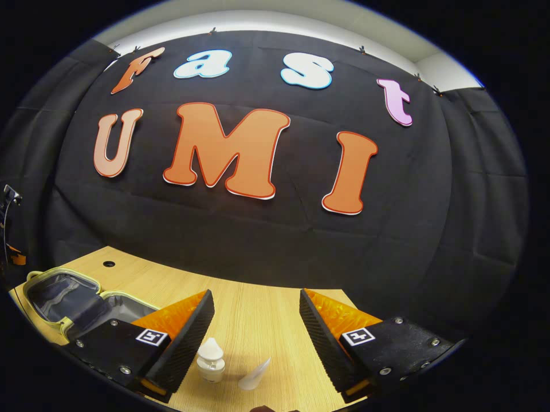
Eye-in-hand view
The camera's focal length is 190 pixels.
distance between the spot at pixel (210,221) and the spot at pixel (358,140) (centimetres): 56.7
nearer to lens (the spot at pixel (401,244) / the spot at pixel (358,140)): spot at pixel (358,140)
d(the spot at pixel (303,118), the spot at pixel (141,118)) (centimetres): 55.8
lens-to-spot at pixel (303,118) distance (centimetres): 50.9
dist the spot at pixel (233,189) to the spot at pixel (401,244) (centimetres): 70.0
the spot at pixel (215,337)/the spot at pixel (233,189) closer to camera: spot at pixel (215,337)
